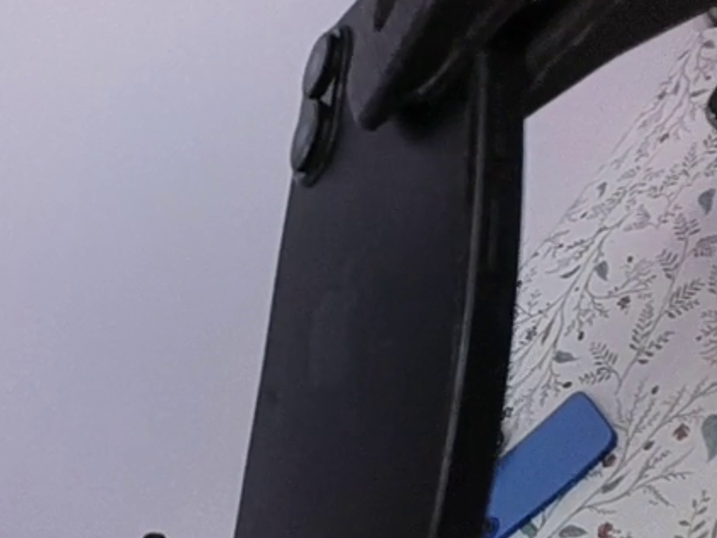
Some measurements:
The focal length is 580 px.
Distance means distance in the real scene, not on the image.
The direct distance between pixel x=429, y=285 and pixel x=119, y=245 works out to 0.556 m.
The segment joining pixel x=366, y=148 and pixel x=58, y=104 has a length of 0.550 m.
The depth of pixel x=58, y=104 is 0.526 m.
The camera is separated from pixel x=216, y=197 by 0.573 m.
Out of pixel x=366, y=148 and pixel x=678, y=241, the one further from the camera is pixel x=678, y=241.
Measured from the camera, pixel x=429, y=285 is 0.069 m away.
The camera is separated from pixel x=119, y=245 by 0.563 m.
